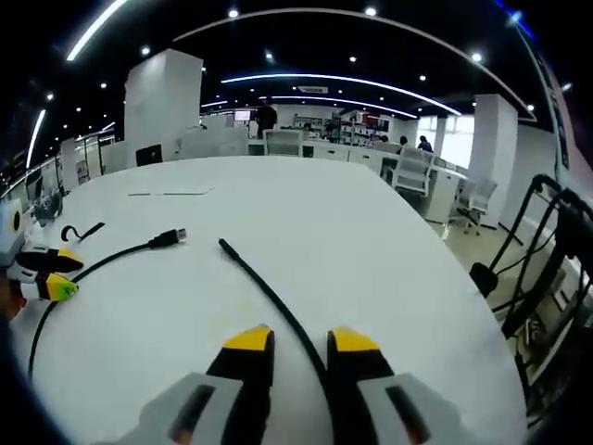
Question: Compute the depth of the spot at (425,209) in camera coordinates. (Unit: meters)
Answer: approximately 2.21 meters

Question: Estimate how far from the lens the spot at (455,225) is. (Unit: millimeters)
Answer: approximately 2290 millimeters

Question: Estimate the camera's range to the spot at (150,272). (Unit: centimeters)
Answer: approximately 16 centimeters

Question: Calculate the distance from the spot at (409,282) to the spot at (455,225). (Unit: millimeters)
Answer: approximately 3138 millimeters

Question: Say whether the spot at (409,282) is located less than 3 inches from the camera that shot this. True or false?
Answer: false

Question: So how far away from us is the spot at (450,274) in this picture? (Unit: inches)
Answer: approximately 7 inches

